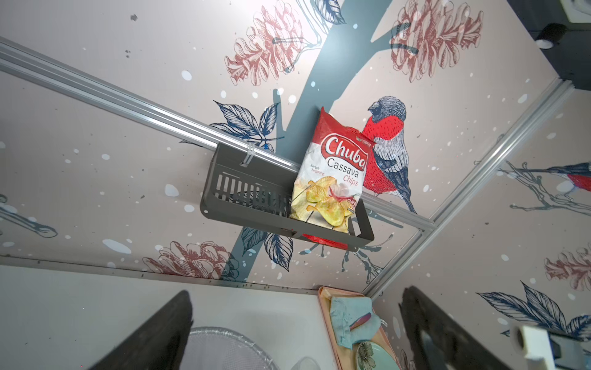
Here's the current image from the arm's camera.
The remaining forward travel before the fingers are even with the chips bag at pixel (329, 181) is 357 mm.
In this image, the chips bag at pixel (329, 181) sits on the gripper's right.
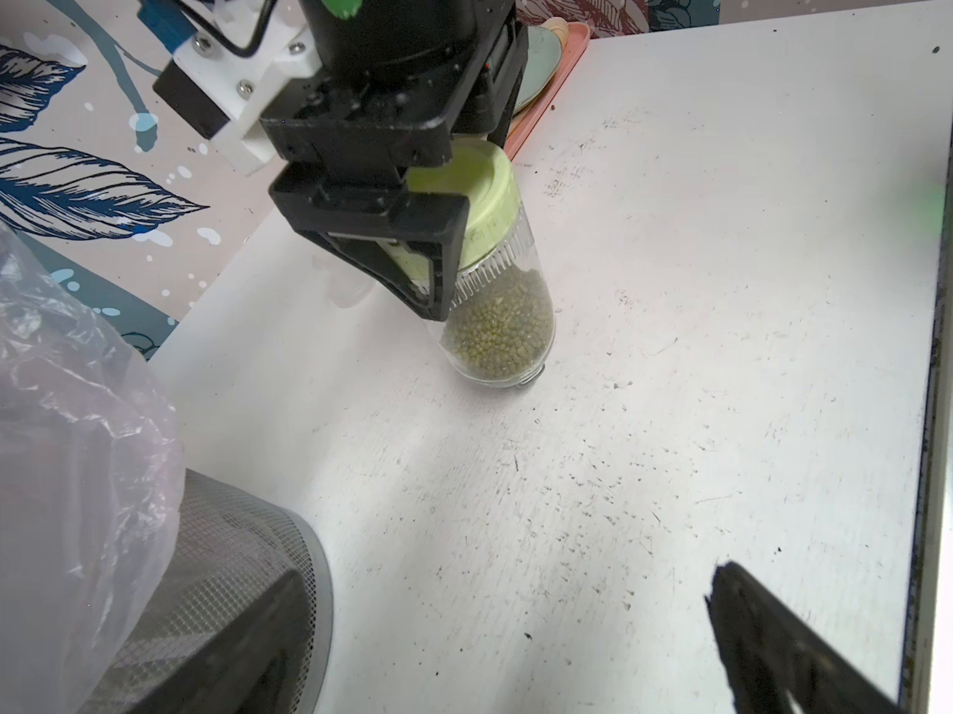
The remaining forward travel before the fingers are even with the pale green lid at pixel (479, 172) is 153 mm.
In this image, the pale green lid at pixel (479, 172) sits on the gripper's left.
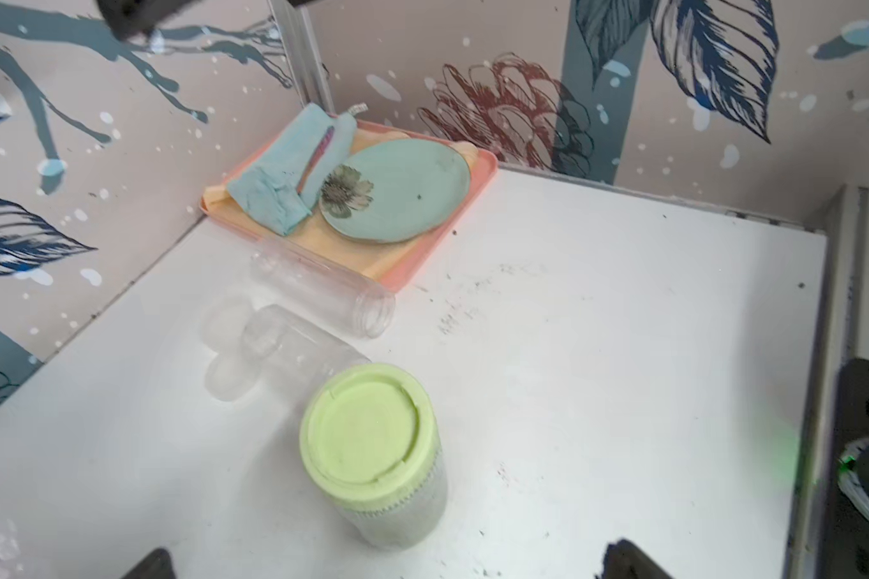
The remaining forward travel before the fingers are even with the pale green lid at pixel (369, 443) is 127 mm.
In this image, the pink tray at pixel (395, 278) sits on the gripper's right.
